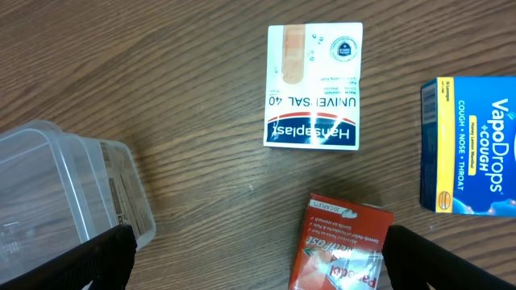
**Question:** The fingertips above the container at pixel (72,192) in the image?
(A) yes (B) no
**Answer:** (B)

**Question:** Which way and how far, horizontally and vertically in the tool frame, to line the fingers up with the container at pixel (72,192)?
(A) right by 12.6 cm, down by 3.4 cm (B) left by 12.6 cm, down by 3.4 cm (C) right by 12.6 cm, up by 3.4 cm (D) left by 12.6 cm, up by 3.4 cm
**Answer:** (B)

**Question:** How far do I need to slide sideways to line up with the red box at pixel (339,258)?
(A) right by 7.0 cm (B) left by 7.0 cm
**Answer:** (A)

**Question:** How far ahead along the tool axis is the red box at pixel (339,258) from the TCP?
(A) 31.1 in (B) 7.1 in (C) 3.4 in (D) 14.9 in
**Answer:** (C)

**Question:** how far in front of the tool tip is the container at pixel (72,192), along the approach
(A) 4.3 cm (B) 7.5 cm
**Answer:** (B)

